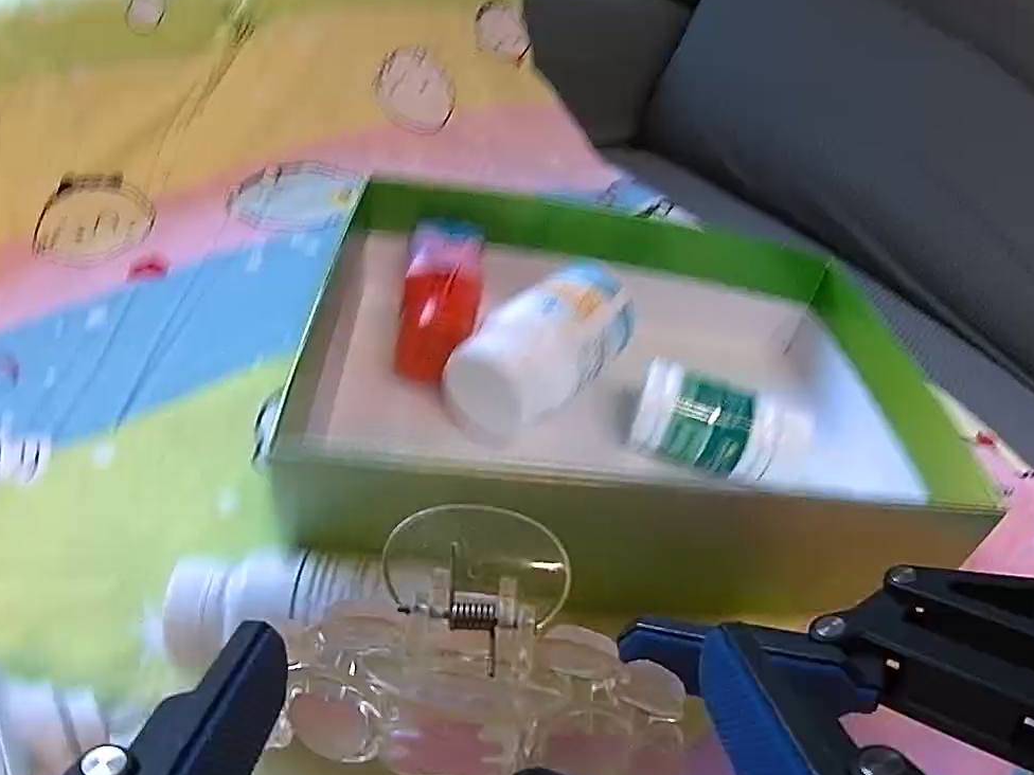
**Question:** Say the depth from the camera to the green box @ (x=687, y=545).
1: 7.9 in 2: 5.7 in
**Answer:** 1

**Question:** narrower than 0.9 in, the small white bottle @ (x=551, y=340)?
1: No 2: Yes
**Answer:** 1

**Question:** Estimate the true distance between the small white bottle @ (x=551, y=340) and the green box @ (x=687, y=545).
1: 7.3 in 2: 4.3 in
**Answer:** 2

